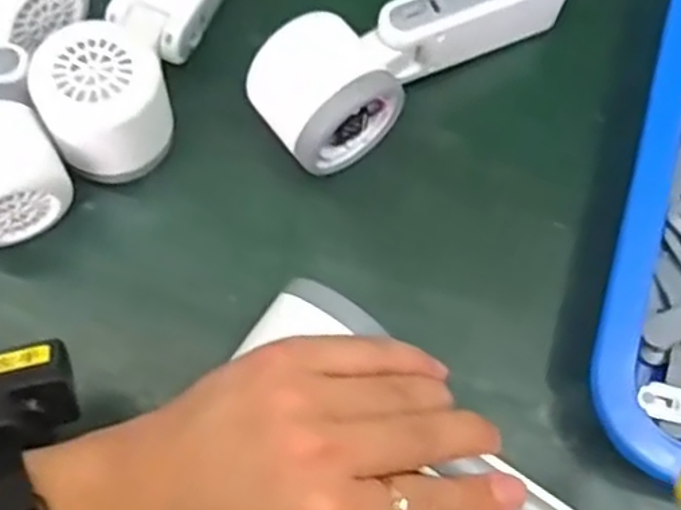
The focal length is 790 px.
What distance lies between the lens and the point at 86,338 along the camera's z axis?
0.38 meters

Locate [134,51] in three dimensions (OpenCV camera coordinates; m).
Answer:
(-0.094, -0.091, 0.364)

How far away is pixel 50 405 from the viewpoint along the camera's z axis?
299 millimetres

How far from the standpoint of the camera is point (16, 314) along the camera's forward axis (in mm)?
388

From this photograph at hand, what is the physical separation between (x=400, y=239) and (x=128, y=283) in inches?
5.36

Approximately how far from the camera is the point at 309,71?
375 millimetres

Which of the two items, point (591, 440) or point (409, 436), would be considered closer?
point (409, 436)

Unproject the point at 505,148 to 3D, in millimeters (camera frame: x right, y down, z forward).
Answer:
(84, -54, 411)

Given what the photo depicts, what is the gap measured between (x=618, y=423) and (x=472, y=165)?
0.490ft

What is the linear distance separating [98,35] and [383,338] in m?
0.19

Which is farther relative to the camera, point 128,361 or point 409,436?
point 128,361

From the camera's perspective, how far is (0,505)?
0.27m

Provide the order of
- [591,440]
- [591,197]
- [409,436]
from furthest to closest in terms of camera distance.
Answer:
[591,197] → [591,440] → [409,436]

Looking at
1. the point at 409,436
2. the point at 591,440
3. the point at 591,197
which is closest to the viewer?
the point at 409,436

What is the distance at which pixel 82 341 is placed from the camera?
0.38 m

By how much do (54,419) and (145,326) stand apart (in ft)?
0.28

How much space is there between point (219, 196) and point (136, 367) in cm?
9.3

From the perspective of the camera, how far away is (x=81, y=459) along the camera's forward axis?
0.28 m

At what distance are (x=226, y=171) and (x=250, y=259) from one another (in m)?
0.05

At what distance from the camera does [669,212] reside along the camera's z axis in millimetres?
374

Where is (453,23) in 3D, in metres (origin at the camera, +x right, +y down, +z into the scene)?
(0.053, -0.109, 0.384)

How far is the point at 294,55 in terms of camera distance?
37.2 cm

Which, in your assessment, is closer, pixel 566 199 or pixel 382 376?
pixel 382 376
